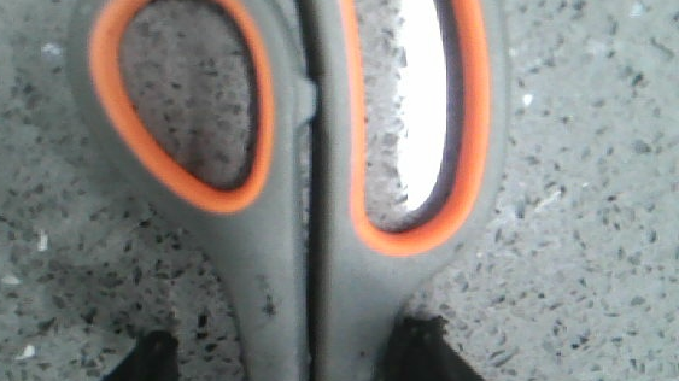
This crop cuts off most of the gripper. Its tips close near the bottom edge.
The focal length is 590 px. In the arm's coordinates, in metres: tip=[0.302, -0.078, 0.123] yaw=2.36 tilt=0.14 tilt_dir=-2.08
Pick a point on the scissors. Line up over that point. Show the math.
Scissors: at (279, 230)
Going straight down, the gripper lands at: (292, 373)
Error right in the picture ≈ -0.004 m
Error up in the picture ≈ 0.028 m
Picture right, in the arm's axes = (cos(yaw), sin(yaw)) = (cos(2.36), sin(2.36)) = (-0.710, 0.704)
Picture up, in the arm's axes = (-sin(yaw), cos(yaw)) = (-0.704, -0.710)
Move = error right · picture right + error up · picture up = -0.004 · (-0.710, 0.704) + 0.028 · (-0.704, -0.710) = (-0.017, -0.023) m
Target = tip + move = (0.302, -0.078) + (-0.017, -0.023) = (0.285, -0.101) m
Distance to move = √((-0.017)² + (-0.023)²) = 0.029 m
Lined up to begin with (within 0.02 m)? 0.029 ≥ 0.02, so no
